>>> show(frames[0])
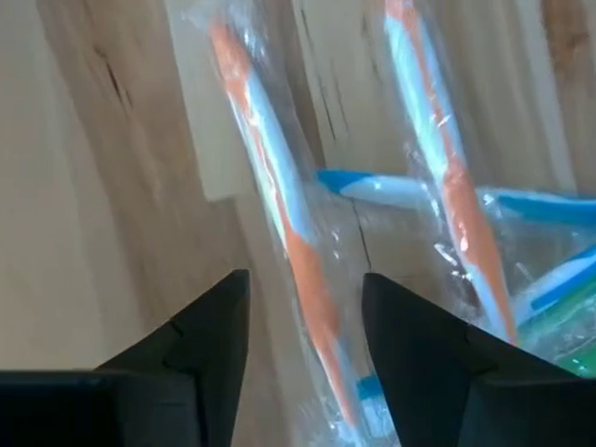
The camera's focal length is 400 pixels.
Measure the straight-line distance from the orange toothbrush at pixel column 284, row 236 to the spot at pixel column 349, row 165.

1.4 in.

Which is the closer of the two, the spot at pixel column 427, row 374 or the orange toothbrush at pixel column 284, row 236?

The spot at pixel column 427, row 374.

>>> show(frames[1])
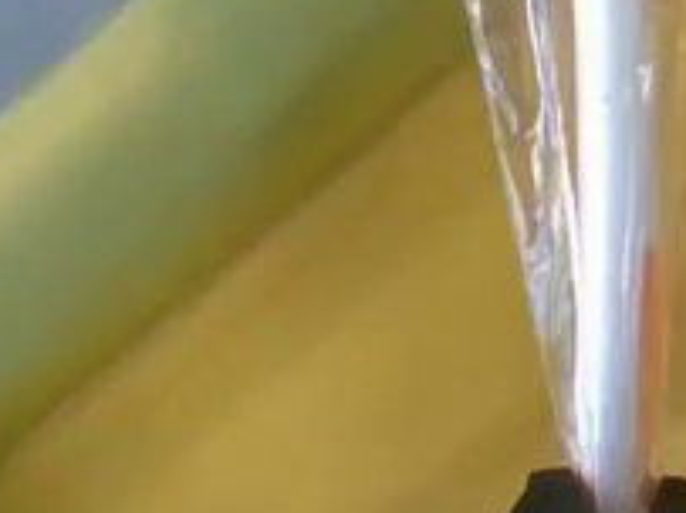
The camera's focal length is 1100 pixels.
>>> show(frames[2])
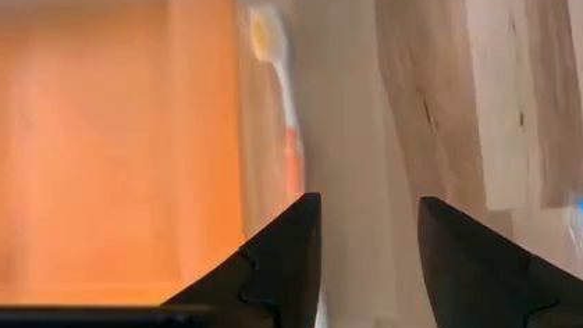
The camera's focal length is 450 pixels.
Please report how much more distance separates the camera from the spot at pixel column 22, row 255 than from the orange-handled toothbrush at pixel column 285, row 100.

2.1 in.

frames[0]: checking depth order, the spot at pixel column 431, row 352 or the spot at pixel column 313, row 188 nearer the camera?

The spot at pixel column 431, row 352.

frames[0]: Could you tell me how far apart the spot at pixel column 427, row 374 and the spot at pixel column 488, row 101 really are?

4.6 in.

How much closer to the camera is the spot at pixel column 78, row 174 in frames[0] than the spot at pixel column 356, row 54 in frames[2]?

3.5 in.

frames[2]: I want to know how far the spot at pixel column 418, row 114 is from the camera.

8.5 in.

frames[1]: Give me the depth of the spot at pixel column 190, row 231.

8.5 in.

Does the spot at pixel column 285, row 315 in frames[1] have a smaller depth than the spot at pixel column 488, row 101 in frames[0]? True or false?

False.

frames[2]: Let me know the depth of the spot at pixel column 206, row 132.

8.1 in.

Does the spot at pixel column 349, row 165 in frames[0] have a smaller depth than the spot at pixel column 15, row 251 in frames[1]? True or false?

True.

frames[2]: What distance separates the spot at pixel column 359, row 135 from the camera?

8.9 in.

